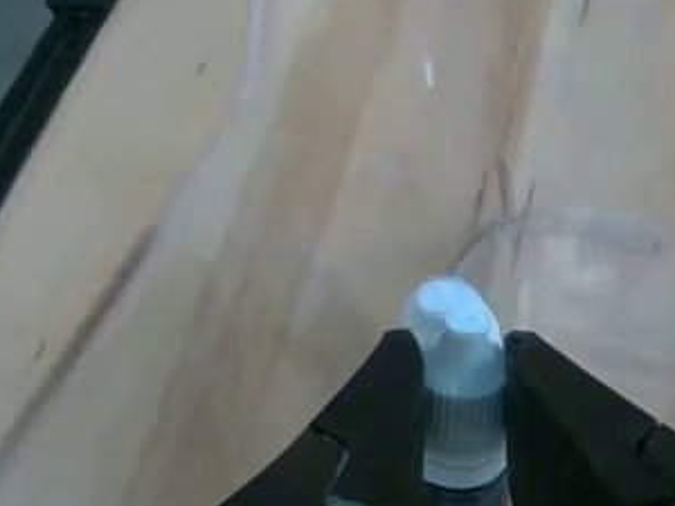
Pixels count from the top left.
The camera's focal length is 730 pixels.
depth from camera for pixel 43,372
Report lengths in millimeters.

About 188 millimeters.

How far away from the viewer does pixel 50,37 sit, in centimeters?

About 24.9 centimeters.

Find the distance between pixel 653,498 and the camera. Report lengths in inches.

About 2.4 inches.

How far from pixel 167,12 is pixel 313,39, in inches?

About 2.1 inches.

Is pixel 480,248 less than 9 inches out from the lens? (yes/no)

Yes.

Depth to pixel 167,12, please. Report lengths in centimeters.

About 24.2 centimeters.

